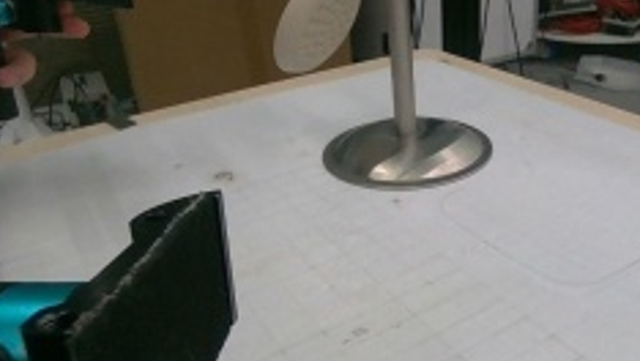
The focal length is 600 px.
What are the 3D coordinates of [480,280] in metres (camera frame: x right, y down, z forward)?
(0.096, 0.060, 0.344)

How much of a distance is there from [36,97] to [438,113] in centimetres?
259.5

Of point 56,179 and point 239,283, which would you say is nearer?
point 239,283

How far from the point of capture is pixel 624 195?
1.339 ft

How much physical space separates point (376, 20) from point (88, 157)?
242.5cm

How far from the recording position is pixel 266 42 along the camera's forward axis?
220.7 centimetres

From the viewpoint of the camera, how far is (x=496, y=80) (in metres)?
0.671

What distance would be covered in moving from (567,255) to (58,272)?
1.085 feet

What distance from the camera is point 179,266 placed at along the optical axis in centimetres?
8.5

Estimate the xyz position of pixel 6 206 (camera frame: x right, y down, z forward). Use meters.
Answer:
(-0.245, 0.021, 0.519)

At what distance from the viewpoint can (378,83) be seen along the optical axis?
0.707m

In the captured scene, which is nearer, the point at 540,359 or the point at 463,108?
the point at 540,359

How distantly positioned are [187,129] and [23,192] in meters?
0.158

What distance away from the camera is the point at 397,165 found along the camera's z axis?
48.3cm

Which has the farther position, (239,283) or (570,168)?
(570,168)

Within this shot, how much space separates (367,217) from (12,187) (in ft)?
1.051

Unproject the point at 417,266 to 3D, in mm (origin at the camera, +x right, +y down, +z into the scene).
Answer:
(61, 54, 367)

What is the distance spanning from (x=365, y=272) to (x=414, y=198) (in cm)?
9.7

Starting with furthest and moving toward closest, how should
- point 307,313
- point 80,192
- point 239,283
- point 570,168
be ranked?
1. point 80,192
2. point 570,168
3. point 239,283
4. point 307,313

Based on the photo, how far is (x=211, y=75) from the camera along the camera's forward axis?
2.193 metres

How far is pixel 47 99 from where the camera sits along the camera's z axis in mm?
2814

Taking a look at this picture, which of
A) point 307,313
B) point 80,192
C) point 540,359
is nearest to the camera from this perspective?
point 540,359

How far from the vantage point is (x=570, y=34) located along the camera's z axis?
295.9 cm
